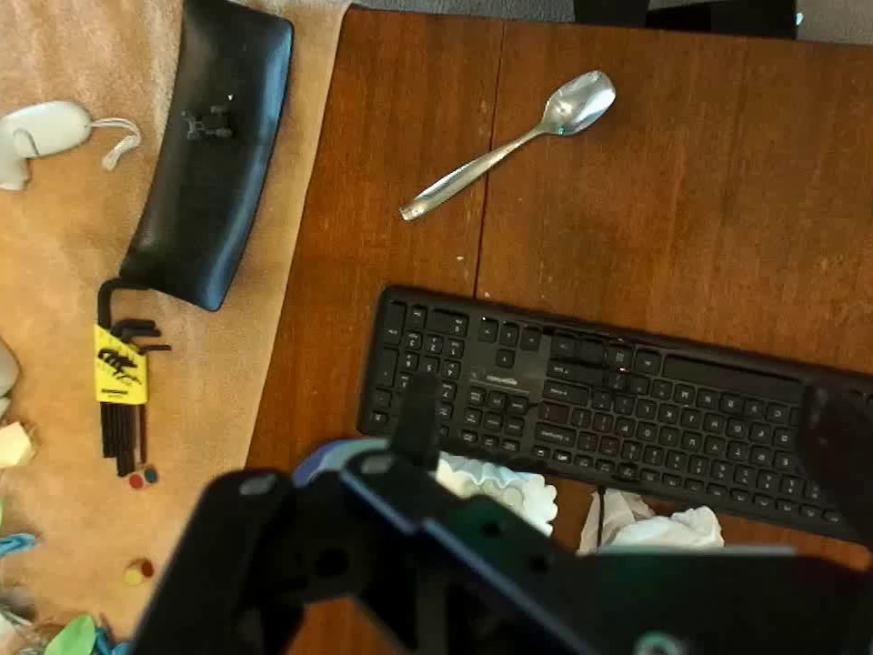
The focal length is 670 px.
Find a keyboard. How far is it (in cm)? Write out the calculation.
Position in the image: (617, 408)
Endpoints: (614, 487), (646, 334)
Size in the image = √((646 − 614)² + (487 − 334)²) = 156 px
Real size ≈ 13.6 cm
Distance from the camera = focal length × real size ÷ size in the image = 670 × 13.6 ÷ 156 = 58.4 cm
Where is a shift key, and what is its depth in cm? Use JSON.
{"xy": [556, 435], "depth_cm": 58.2}
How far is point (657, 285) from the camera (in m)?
0.569
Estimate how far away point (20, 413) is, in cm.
68.7
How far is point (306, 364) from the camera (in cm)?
63.0
